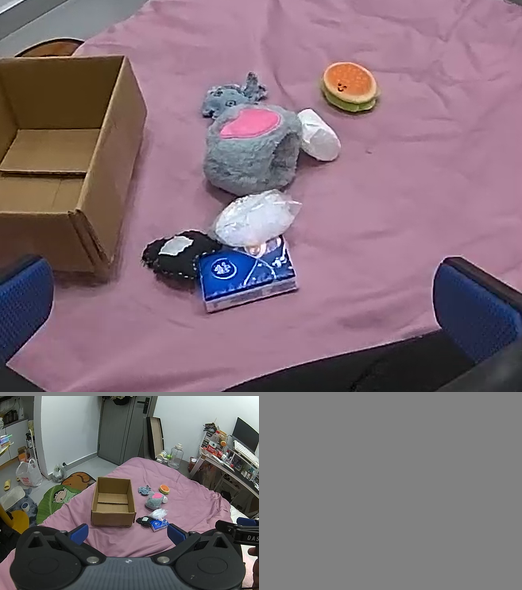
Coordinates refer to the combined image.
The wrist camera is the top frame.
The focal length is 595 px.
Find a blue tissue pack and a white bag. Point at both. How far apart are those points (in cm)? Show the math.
Blue tissue pack: at (246, 273), depth ≈ 45.1 cm
White bag: at (254, 217), depth ≈ 47.6 cm
Offset in the image plane ≈ 4.1 cm
Depth offset = 47.6 - 45.1 = 2.5 cm
Total distance = sqrt(offset in the image plane^2 + depth offset^2) = sqrt(4.1^2 + 2.5^2) = 4.8 cm
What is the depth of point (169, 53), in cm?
73.5
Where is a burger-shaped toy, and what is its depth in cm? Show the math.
Pixel: (350, 86)
Opposite edges: (319, 88), (377, 88)
Span in pixels = 377 - 319 = 58 px
Actual span ≈ 6.3 cm
Distance = focal length * actual span / span in pixels = 595 * 6.3 / 58 = 64.6 cm
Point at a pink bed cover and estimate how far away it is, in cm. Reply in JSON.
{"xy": [503, 165], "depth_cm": 54.0}
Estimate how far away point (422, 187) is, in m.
0.528
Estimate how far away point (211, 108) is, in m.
0.634
